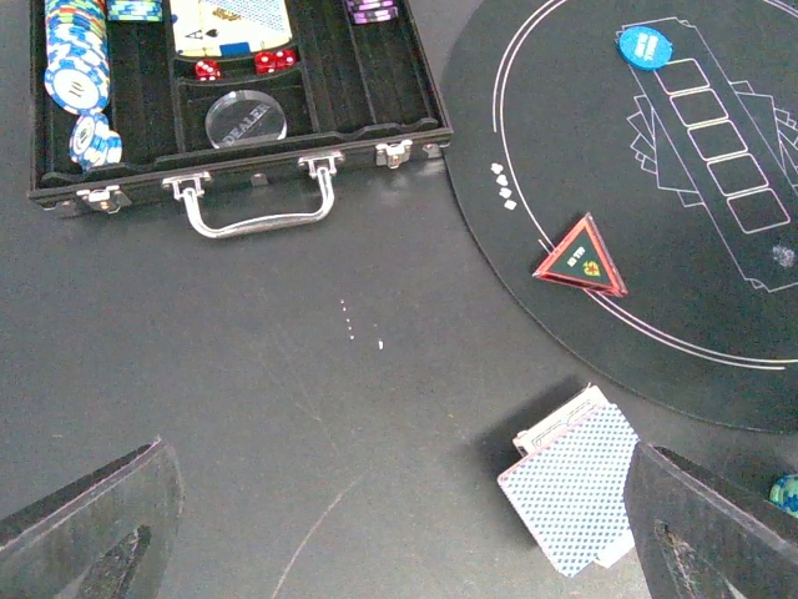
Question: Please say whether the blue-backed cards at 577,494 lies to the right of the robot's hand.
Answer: yes

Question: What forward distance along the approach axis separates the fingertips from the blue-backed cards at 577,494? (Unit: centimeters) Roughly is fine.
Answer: 14

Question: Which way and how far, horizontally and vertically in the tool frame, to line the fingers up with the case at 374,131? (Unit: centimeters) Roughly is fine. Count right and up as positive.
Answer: [-2, 3]

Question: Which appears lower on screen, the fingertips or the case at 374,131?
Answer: the fingertips

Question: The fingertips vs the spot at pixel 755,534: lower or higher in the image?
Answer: higher

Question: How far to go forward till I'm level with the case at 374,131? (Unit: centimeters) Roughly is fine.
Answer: 30

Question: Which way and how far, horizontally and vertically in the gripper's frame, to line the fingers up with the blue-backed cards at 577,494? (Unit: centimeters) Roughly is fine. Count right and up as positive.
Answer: [10, -15]

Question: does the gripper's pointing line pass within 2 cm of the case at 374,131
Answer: no

